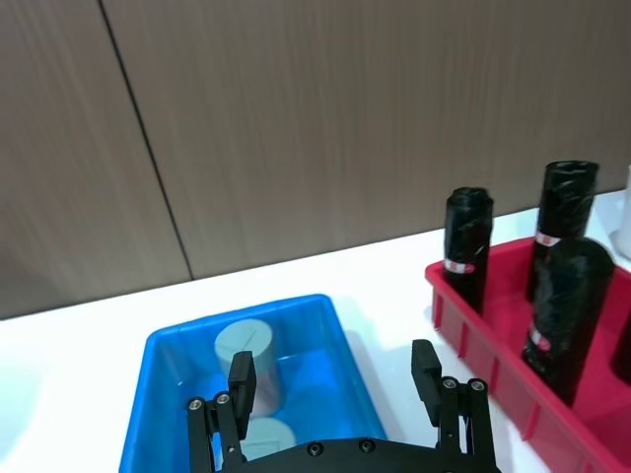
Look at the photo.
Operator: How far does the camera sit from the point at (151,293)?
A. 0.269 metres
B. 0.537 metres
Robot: B. 0.537 metres
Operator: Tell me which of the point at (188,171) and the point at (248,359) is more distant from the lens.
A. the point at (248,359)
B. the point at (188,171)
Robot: B. the point at (188,171)
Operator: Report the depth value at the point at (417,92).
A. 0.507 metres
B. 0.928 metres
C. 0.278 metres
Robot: A. 0.507 metres
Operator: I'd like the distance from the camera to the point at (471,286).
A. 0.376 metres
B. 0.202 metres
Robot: A. 0.376 metres
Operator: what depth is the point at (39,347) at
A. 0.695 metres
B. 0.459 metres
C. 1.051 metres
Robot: B. 0.459 metres
